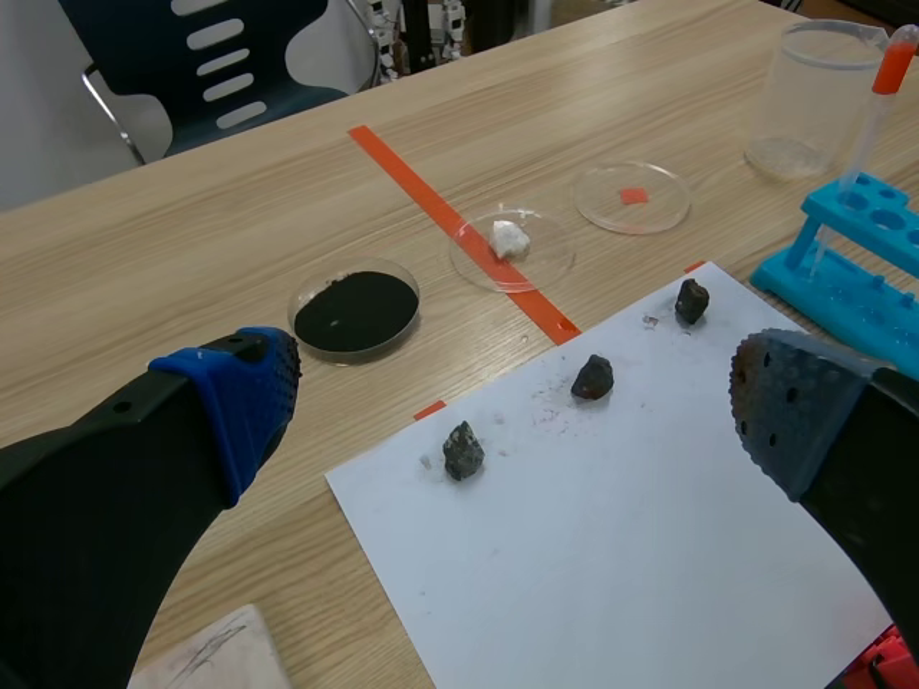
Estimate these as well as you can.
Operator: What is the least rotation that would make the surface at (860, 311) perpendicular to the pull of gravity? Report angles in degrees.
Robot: 0°.
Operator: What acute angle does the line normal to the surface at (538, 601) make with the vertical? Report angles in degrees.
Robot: 1°.
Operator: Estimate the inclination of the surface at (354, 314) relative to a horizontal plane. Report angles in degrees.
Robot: 2°.
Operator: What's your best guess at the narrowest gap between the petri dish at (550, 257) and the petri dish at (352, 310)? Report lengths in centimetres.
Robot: 3.3 cm.
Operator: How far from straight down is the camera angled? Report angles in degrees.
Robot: 40°.
